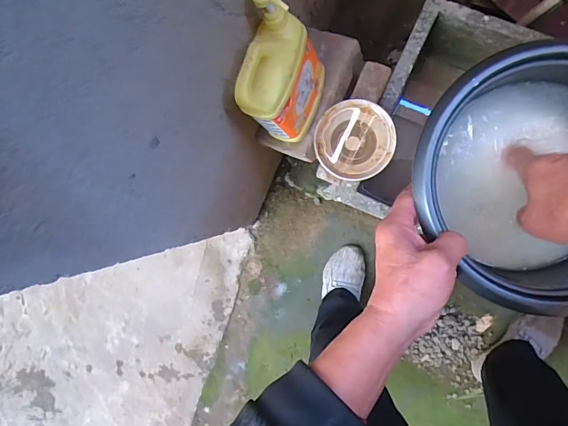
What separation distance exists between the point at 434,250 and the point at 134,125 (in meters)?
0.294

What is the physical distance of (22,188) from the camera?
0.944 feet

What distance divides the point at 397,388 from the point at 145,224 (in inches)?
32.70

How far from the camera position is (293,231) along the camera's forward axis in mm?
1033

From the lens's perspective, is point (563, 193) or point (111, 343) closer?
point (563, 193)

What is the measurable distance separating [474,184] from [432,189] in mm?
92

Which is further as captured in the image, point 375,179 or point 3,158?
point 375,179

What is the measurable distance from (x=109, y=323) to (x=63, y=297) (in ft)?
0.506

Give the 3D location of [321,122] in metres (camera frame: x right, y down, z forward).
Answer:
(0.065, -0.156, 0.682)

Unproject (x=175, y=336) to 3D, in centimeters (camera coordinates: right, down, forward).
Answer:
(-30.7, 35.2, 114.9)

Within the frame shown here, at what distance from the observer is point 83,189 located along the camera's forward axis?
0.348 meters

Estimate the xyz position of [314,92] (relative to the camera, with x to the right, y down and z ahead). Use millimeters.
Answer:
(49, -192, 632)

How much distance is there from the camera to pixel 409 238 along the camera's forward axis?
1.106 ft

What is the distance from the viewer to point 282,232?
1.040 meters

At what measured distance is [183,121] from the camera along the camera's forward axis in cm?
47.1

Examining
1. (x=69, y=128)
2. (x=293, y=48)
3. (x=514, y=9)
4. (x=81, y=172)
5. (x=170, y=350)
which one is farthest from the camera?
(x=170, y=350)

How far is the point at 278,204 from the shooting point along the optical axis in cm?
102.1

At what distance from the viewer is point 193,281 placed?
1.113 metres

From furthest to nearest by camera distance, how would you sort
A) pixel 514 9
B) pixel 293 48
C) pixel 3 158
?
pixel 514 9 > pixel 293 48 > pixel 3 158

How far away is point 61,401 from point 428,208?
1.293 metres

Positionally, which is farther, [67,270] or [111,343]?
[111,343]

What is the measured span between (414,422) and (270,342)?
42.0 cm

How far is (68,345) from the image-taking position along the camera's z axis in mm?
1210
